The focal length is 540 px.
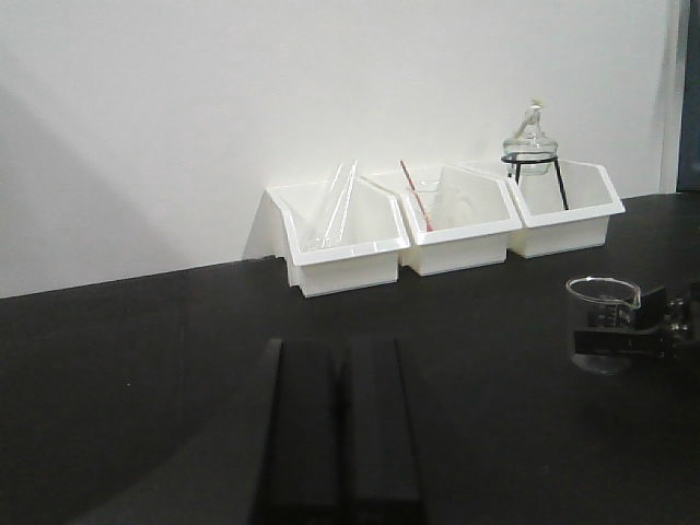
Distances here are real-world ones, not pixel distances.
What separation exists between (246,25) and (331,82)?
5.87 inches

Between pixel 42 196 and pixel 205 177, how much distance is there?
0.226 meters

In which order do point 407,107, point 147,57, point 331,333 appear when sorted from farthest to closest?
point 407,107
point 147,57
point 331,333

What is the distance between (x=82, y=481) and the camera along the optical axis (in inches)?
15.55

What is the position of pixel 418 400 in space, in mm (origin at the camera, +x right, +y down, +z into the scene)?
(14, 28, 93)

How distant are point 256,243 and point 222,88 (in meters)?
0.245

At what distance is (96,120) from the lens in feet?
2.520

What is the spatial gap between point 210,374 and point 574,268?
0.481m

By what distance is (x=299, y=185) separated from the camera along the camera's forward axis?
86.5cm

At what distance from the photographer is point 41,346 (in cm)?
62.4

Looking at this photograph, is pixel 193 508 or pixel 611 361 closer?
pixel 193 508

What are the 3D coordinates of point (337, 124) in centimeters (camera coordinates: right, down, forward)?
(0.0, -18.1, 85.7)

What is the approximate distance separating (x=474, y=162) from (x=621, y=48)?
330 mm

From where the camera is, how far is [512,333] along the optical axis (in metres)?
0.557

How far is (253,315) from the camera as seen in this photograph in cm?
65.6

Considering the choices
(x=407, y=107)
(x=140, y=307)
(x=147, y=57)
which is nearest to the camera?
(x=140, y=307)

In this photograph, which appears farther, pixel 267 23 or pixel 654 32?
pixel 654 32

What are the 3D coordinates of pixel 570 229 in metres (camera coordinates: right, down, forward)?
(0.326, -0.013, 0.761)

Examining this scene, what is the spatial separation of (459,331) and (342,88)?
450mm

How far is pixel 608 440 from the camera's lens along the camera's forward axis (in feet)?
1.274

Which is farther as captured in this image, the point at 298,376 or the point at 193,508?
the point at 298,376

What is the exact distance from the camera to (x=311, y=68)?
82.4 cm

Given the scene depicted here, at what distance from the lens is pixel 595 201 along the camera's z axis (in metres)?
0.789
